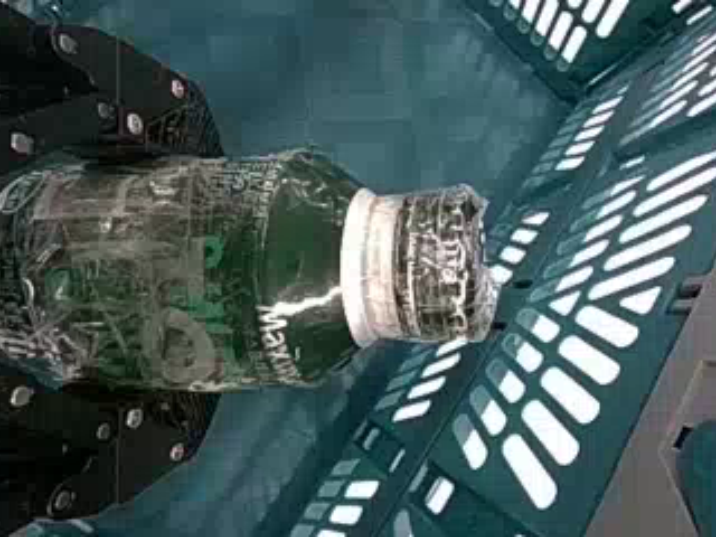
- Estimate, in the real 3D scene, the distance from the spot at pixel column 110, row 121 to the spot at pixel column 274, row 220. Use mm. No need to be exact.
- approximately 52 mm
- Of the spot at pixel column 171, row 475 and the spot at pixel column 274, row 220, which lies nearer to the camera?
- the spot at pixel column 274, row 220
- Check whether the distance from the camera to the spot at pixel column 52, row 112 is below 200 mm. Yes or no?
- yes
